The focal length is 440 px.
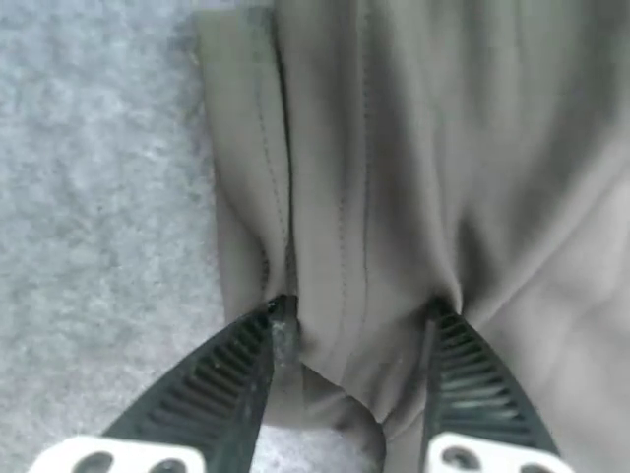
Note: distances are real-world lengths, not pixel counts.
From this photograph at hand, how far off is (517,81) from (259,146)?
63mm

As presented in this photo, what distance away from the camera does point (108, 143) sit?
0.11 meters

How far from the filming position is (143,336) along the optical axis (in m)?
0.13

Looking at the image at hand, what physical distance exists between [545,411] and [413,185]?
0.09 metres

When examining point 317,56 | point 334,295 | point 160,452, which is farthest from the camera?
point 334,295

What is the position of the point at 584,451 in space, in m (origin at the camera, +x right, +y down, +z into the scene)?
(0.089, 0.073, 0.152)

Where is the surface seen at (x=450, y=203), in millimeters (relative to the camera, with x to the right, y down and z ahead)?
(33, -9, 116)

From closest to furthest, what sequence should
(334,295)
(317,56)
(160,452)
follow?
(160,452)
(317,56)
(334,295)

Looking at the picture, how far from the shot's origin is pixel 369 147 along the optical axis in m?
0.11

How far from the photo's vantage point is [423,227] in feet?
0.37

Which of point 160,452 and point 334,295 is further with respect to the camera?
point 334,295

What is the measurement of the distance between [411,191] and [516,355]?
6.4 cm

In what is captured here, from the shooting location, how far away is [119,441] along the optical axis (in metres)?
0.07

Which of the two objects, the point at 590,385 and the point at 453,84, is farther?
the point at 590,385

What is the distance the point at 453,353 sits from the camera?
10.3cm

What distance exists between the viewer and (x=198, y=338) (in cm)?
13.3

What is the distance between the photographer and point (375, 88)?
100 millimetres

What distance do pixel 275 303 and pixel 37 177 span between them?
67 mm

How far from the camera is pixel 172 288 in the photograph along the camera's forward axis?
12.6 centimetres

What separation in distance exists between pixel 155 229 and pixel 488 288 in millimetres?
92

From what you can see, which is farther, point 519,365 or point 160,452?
point 519,365

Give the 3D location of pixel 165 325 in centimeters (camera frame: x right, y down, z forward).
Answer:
(-4.7, 2.6, 13.1)

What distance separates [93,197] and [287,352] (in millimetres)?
66
